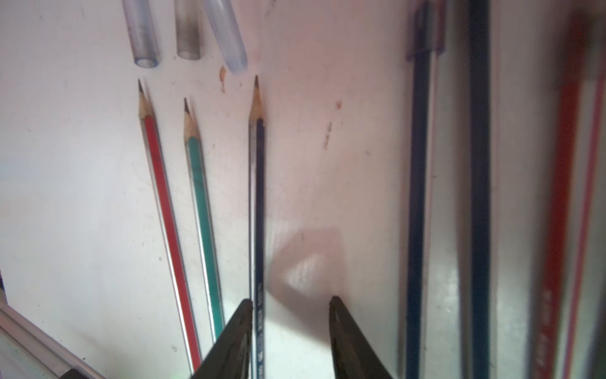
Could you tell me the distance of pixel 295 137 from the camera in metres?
0.091

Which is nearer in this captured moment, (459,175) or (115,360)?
(459,175)

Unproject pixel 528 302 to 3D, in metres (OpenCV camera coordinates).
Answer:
(0.078, 0.035, 0.069)

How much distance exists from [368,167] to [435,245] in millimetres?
36

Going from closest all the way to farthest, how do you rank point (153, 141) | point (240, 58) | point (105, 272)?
1. point (240, 58)
2. point (153, 141)
3. point (105, 272)

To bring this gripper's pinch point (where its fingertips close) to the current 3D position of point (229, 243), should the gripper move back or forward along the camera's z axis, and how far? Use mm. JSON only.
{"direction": "forward", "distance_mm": 18}

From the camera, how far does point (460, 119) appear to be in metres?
0.069

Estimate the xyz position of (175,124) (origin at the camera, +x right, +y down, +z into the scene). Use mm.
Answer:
(-63, -33, 114)

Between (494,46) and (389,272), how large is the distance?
0.077 m

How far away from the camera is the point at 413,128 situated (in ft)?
0.242

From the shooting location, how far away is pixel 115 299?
165 mm

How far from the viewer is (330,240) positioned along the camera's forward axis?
0.092 metres

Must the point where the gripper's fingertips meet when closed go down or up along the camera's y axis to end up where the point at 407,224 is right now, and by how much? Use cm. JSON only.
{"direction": "up", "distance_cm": 3.8}

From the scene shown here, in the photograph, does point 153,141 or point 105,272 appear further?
point 105,272

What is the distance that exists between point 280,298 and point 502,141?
105mm

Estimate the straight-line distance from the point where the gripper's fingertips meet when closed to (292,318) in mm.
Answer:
14

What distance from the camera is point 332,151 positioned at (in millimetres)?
86

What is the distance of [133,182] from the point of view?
135 mm

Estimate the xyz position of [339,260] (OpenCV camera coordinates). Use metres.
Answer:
(0.020, 0.029, 0.092)

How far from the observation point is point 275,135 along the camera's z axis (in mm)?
94

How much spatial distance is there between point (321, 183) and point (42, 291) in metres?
0.314

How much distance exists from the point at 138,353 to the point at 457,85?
0.250 m

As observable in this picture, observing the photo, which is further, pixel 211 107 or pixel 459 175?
pixel 211 107

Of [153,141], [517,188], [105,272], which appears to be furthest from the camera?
[105,272]

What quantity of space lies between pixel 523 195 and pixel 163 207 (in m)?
0.161

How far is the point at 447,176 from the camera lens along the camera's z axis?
73 millimetres

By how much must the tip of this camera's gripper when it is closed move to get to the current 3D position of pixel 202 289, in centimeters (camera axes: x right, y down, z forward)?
(-5.5, 0.5, 3.2)
